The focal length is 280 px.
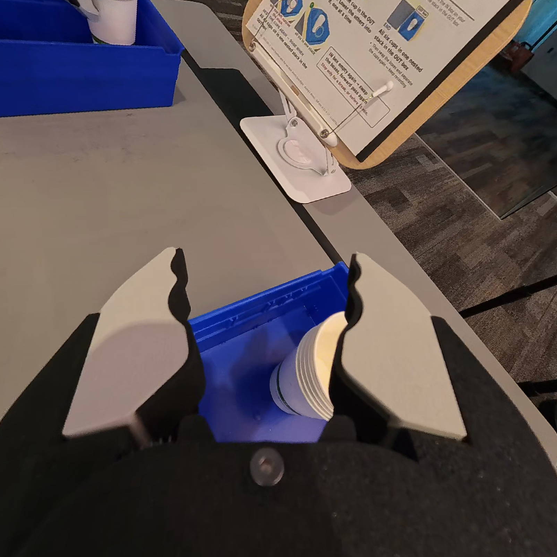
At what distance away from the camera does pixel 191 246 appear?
0.39 m

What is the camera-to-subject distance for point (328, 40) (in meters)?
0.37

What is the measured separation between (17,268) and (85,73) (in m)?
0.29

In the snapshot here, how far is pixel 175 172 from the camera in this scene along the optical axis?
1.427ft

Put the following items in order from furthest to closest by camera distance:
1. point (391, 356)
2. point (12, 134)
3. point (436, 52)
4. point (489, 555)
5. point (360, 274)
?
1. point (12, 134)
2. point (436, 52)
3. point (360, 274)
4. point (391, 356)
5. point (489, 555)

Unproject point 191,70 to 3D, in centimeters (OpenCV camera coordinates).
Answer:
(-18.5, -43.6, 56.8)

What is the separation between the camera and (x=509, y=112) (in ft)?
12.73

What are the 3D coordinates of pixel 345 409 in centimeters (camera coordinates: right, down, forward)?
(1.7, 3.4, 7.3)

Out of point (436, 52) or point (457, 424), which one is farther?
point (436, 52)

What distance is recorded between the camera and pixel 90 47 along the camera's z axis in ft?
1.14

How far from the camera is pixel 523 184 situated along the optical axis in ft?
9.44

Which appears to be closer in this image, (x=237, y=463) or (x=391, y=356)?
(x=237, y=463)

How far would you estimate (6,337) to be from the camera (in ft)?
0.88

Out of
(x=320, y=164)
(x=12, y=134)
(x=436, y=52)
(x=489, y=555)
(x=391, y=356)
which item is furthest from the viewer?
(x=320, y=164)

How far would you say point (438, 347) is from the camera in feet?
0.26

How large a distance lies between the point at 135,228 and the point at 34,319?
15.3 centimetres

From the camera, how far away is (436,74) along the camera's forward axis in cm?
31.1

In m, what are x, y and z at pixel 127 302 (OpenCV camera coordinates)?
(-0.049, 0.008, 0.089)

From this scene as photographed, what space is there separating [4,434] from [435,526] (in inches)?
3.14

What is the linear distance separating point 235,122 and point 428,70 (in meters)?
0.35

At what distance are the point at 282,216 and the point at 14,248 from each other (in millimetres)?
358

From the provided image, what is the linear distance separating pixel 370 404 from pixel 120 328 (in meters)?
0.07

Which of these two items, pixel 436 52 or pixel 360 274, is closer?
pixel 360 274
